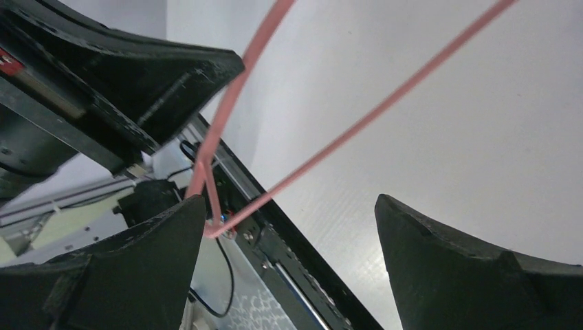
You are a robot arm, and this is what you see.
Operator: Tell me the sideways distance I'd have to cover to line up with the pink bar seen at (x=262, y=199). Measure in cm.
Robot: Best guess: 4.0 cm to the left.
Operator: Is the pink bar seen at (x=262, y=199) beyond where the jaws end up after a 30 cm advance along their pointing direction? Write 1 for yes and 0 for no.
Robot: 0
